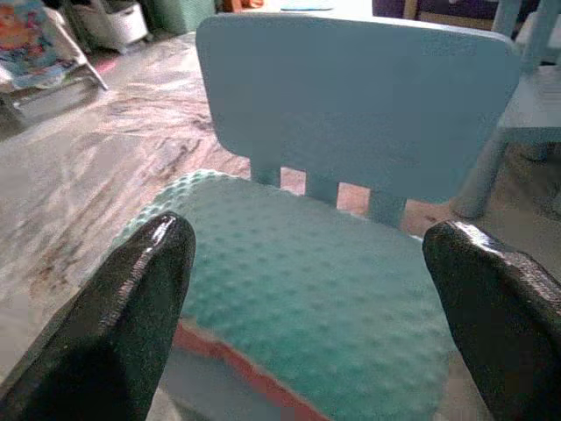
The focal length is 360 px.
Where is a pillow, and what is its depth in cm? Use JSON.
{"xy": [299, 263], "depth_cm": 38.0}
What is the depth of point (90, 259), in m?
1.075
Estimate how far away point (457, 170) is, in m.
0.410
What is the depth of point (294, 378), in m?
0.335
